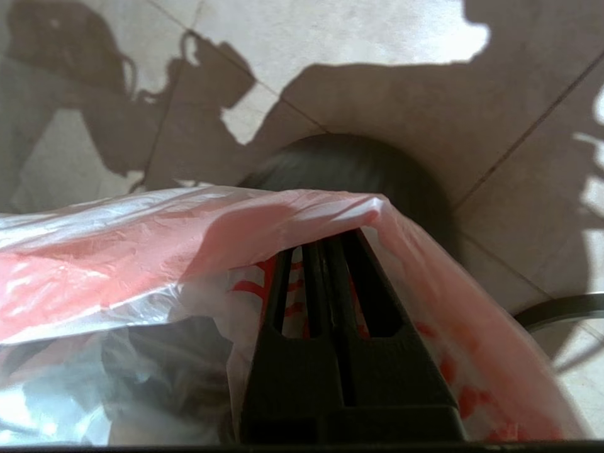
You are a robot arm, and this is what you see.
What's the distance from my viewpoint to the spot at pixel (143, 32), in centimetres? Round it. 43 cm
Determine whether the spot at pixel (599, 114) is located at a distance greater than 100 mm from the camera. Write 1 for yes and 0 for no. 1
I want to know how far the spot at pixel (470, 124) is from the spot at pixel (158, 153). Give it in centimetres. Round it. 35 cm
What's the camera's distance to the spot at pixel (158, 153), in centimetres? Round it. 49 cm
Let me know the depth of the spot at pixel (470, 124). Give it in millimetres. 333 mm
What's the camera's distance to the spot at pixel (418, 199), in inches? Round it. 14 in
